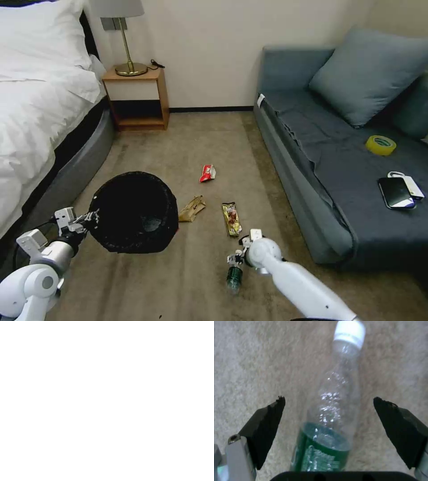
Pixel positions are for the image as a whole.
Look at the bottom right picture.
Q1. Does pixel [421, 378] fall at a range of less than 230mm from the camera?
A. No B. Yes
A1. B

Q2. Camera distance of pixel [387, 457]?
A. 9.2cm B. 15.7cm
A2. B

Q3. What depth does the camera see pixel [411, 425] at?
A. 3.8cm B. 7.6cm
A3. B

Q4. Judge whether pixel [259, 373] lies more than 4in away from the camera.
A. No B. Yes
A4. B

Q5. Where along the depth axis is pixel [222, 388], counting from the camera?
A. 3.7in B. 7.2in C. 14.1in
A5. B

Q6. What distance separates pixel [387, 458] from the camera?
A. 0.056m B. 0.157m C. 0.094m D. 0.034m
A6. B

